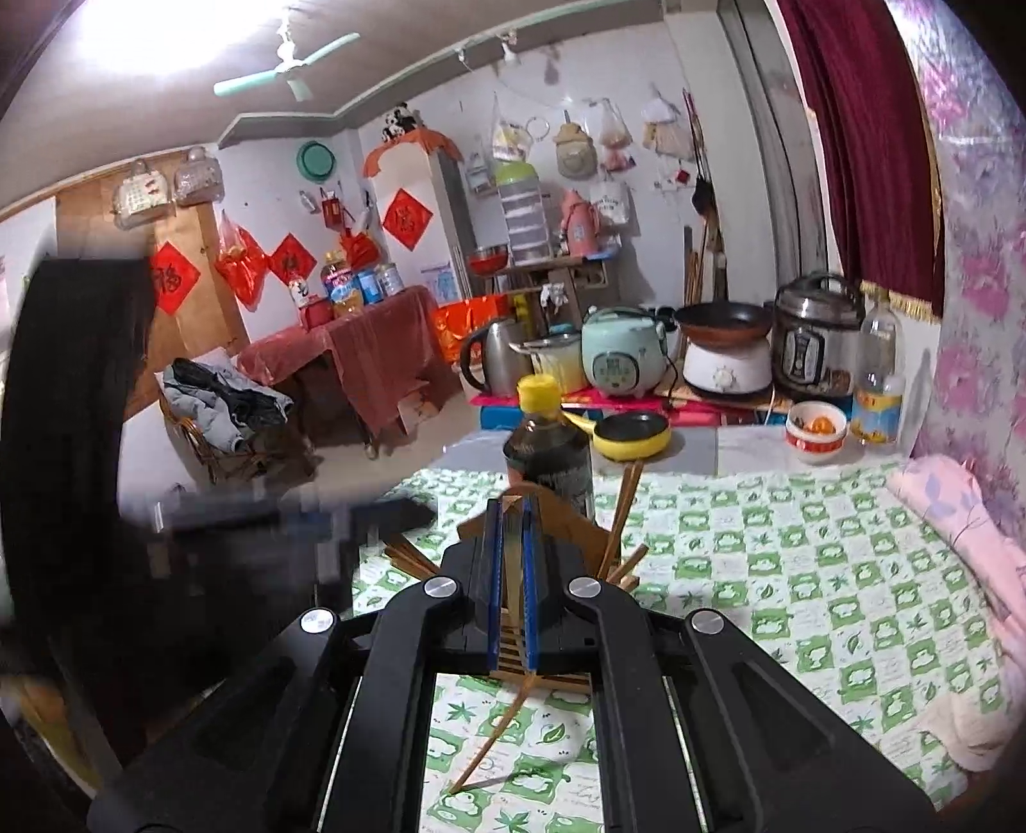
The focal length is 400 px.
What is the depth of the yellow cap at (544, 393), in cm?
32.4
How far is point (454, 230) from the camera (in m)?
2.353
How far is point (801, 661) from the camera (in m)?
0.240
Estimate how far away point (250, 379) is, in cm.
182.7
